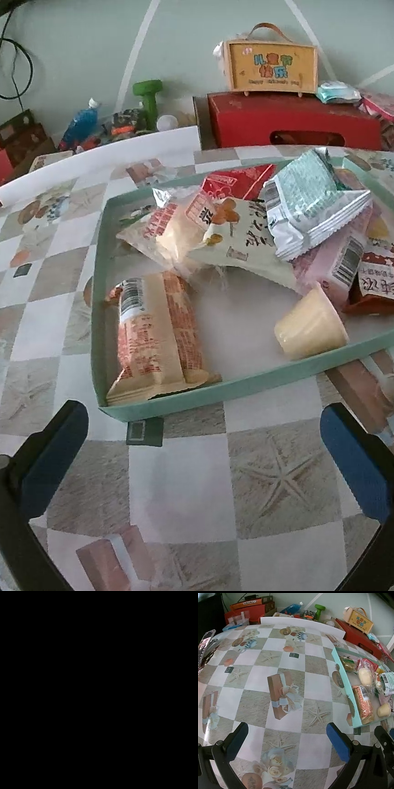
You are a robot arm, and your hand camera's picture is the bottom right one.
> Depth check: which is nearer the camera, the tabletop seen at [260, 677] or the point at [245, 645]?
the tabletop seen at [260, 677]
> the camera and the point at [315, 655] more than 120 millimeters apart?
yes
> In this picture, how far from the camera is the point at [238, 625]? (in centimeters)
about 32.8 centimeters
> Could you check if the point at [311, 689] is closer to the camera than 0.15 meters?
no
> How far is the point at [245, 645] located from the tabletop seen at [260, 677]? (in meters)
about 0.154 meters
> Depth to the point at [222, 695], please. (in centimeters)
about 15.6 centimeters
